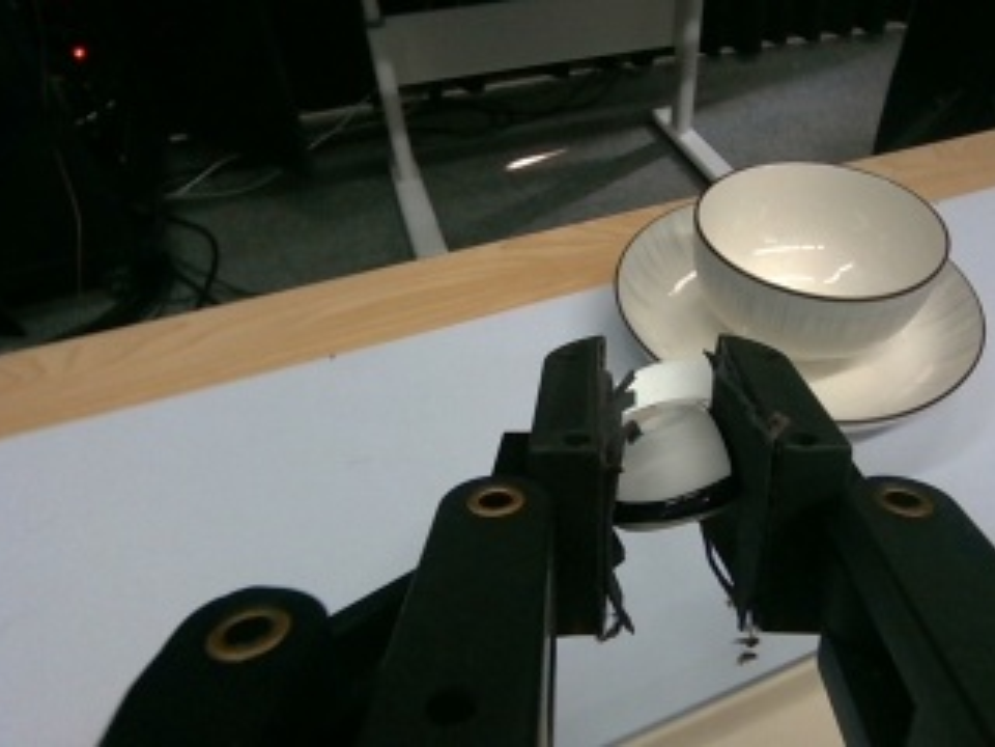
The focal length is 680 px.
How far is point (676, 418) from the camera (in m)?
0.100
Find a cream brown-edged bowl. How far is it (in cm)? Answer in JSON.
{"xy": [822, 241], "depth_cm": 35.4}
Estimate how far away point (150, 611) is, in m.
0.252
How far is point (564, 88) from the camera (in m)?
2.127
